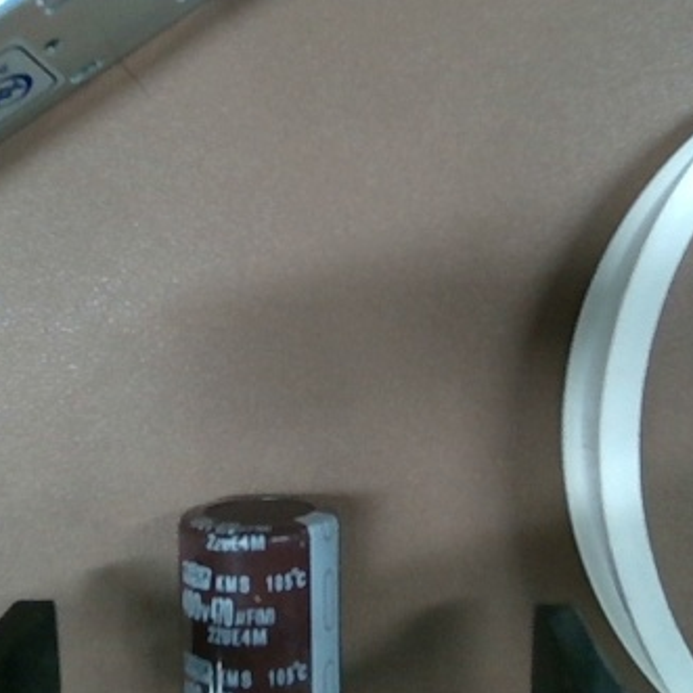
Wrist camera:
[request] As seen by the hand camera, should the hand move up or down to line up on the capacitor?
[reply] up
